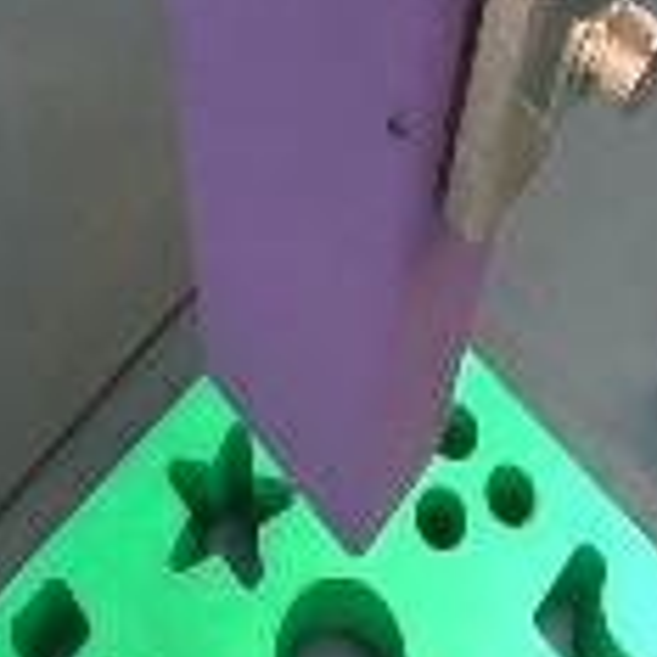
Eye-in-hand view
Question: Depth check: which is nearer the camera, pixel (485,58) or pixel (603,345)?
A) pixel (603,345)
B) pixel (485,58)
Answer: B)

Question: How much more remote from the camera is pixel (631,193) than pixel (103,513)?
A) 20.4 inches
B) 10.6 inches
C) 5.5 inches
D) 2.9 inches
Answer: C)

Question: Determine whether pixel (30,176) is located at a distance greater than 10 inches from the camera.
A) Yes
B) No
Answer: A)

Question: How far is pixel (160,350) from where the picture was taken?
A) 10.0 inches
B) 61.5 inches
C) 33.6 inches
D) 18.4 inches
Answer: D)

